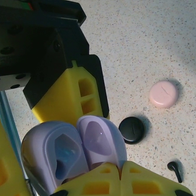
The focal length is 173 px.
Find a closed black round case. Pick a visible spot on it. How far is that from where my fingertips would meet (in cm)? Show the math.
Where the fingertips would meet: pixel (120, 171), depth ≈ 9.3 cm
Closed black round case: pixel (132, 130), depth ≈ 29.4 cm
Forward = object depth - fingertip depth = 29.4 - 9.3 = 20.1 cm
Right of the fingertips ≈ 2.3 cm
Down from the fingertips ≈ 0.6 cm
Distance = sqrt(forward^2 + right^2 + down^2) = sqrt(20.1^2 + 2.3^2 + 0.6^2) = 20.2 cm
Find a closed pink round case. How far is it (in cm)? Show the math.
Position in the image: (164, 94)
Edges: (149, 94), (178, 94)
Apparent size = 178 - 149 = 29 px
Real size ≈ 4.8 cm
Depth = focal length * real size / apparent size = 173 * 4.8 / 29 = 28.6 cm
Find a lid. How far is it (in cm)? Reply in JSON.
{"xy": [101, 139], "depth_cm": 8.4}
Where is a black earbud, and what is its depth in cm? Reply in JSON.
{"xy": [176, 170], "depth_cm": 26.0}
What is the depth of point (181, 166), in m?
0.268
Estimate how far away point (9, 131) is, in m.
0.437
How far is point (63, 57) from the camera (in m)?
0.089
